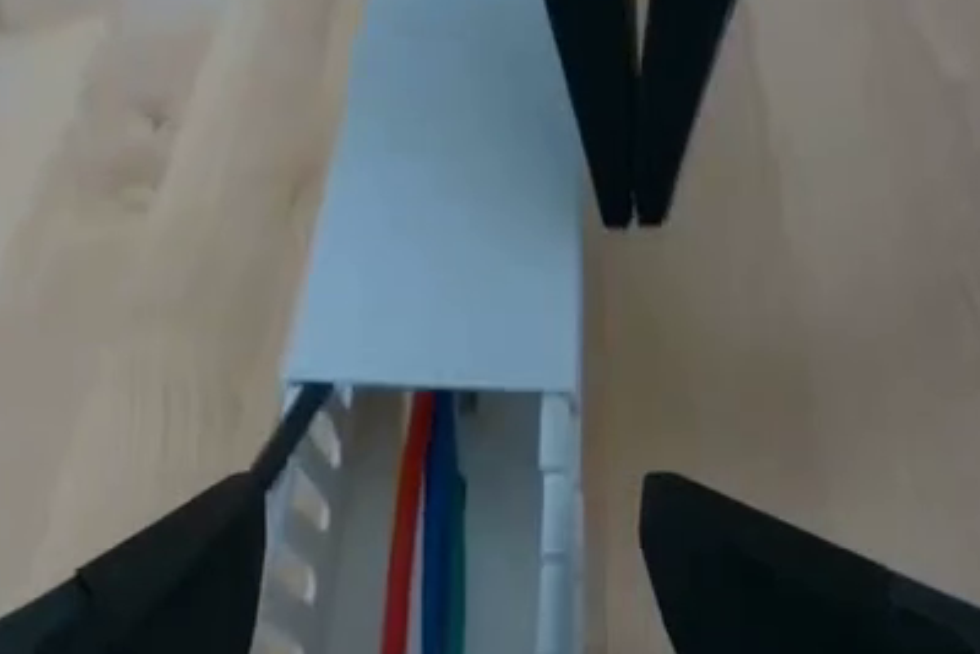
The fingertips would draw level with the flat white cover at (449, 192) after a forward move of 52 millimetres.
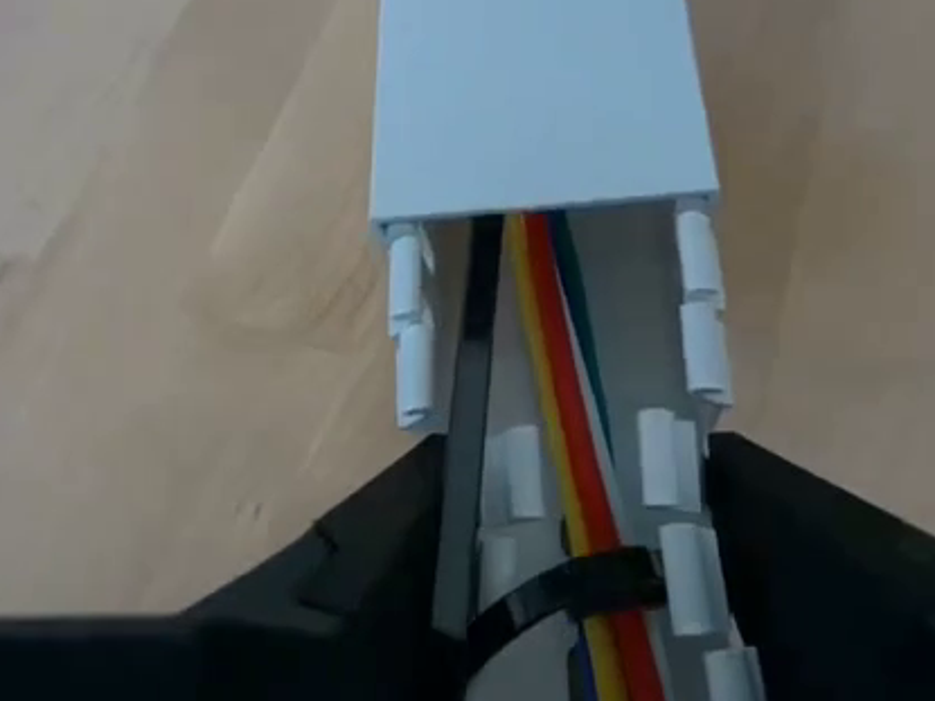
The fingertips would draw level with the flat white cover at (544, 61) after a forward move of 11 millimetres.
